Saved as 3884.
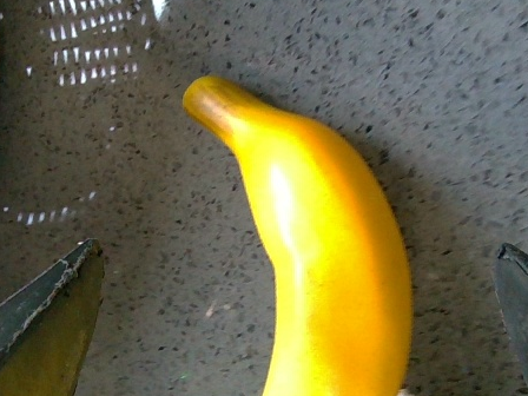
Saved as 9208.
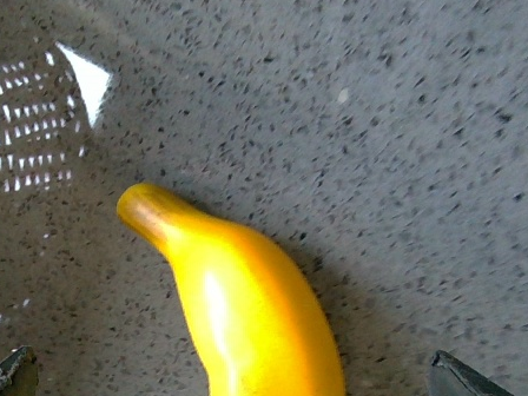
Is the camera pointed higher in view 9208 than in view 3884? yes
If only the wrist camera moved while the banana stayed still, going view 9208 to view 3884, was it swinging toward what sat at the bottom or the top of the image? the bottom
